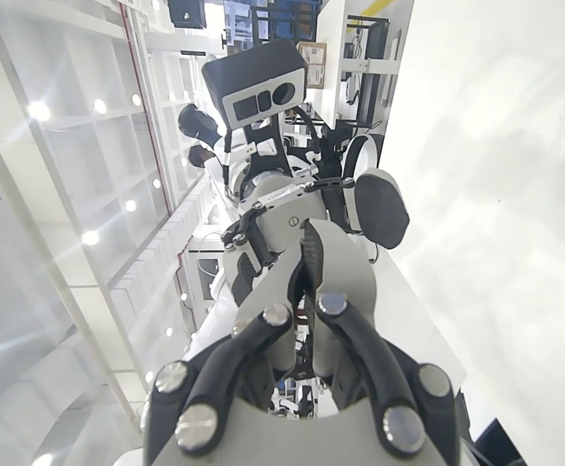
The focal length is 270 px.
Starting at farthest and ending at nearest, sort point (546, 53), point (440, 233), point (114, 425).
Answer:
point (114, 425), point (440, 233), point (546, 53)

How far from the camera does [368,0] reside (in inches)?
93.60

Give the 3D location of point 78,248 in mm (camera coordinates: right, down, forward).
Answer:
(-2422, 203, 3670)

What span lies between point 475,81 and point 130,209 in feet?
17.44

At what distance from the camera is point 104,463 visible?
4210 mm

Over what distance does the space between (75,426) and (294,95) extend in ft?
17.81

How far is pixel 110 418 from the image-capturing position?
14.484 ft

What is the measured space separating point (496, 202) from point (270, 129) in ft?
0.78

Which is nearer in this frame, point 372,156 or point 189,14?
point 372,156

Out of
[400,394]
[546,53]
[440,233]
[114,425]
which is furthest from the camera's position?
[114,425]

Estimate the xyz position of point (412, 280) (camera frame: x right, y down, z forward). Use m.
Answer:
(0.224, 0.082, 0.421)

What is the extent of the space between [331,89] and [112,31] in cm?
465.7

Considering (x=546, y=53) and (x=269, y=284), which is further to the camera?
(x=546, y=53)

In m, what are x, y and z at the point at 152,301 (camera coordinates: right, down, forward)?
(-2.151, 1.189, 4.905)

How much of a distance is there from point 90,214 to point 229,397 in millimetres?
4866

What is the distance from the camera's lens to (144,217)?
515.5 centimetres

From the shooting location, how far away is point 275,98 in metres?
0.20

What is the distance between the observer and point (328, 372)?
0.09m

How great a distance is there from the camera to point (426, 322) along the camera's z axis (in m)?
1.54

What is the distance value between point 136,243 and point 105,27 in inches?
124.95

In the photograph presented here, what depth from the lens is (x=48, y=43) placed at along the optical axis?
142.51 inches

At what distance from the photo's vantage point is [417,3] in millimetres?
380

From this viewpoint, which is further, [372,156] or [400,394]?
[372,156]
